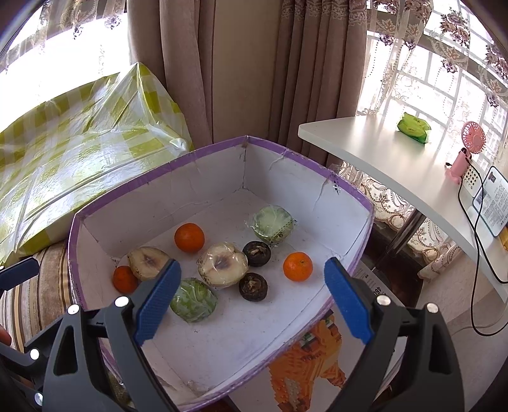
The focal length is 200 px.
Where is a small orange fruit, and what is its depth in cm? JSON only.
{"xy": [297, 266], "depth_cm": 24.3}
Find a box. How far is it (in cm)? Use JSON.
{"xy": [214, 186], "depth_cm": 33.8}
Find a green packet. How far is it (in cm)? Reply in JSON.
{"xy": [410, 125], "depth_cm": 50.5}
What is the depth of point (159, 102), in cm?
33.9
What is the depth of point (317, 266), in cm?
27.6
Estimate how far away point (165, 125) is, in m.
0.314
